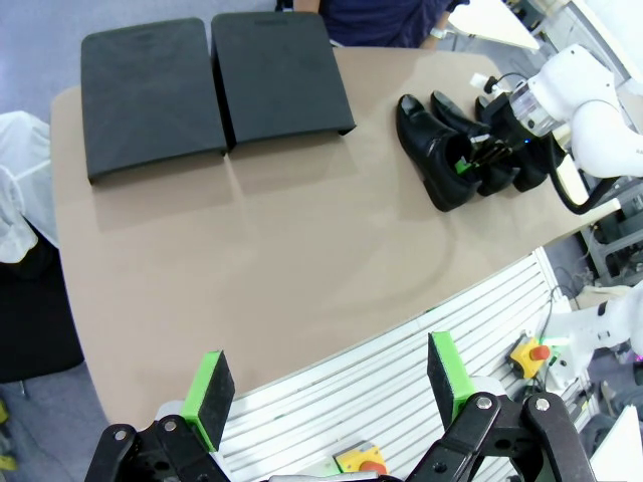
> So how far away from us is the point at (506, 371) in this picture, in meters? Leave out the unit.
0.792
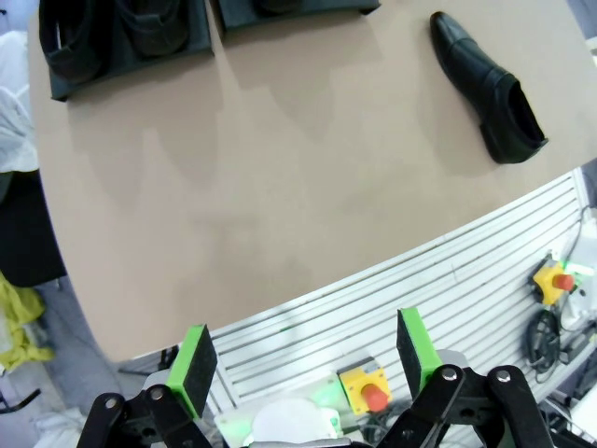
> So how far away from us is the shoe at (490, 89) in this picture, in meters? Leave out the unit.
0.401
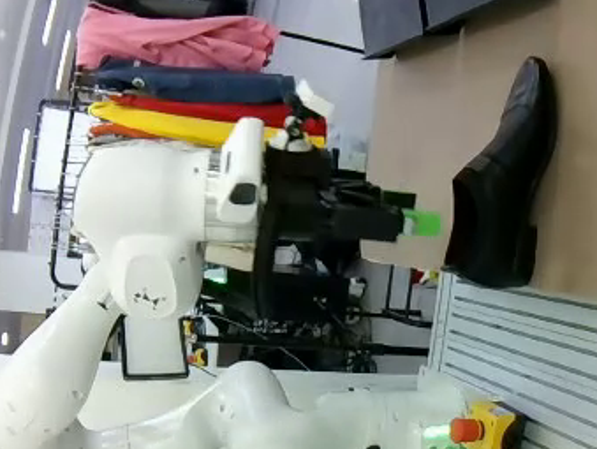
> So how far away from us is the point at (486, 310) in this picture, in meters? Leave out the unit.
1.006
